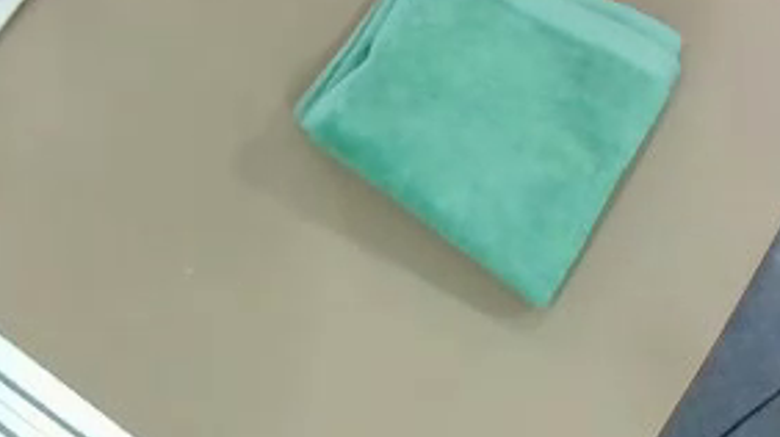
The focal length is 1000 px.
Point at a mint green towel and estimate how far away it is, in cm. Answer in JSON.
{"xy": [496, 95], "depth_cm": 55.3}
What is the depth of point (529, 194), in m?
0.539
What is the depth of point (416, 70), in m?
0.552
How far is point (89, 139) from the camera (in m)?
0.580
